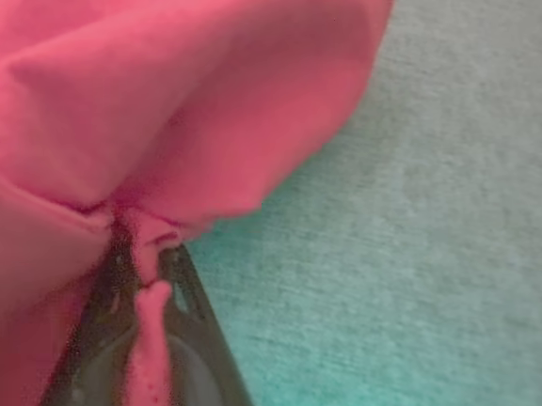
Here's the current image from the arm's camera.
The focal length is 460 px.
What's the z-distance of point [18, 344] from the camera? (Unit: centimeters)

7.0 cm.

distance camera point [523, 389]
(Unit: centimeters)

11.0 cm.

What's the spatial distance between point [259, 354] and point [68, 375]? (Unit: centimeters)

4.4 cm.

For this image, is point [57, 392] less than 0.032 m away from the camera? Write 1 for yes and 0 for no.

0

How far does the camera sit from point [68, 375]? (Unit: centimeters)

6.3 cm.

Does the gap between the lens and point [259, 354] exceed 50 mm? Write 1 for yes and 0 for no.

1

